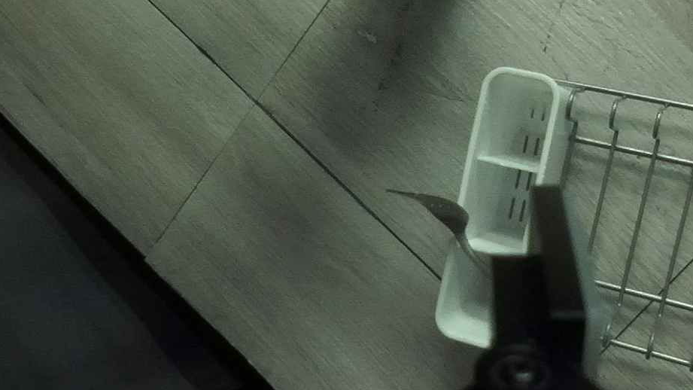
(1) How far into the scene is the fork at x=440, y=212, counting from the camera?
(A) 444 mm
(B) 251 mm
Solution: A
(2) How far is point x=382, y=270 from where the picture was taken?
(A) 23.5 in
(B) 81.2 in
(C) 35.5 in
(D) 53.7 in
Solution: A
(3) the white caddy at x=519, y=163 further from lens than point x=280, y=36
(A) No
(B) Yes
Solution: A
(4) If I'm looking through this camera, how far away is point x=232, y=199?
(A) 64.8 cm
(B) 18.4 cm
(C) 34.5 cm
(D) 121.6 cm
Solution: A
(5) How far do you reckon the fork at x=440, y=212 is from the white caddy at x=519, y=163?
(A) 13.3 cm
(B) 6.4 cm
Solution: B
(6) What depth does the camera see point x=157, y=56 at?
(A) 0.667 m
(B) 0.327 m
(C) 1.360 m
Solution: A
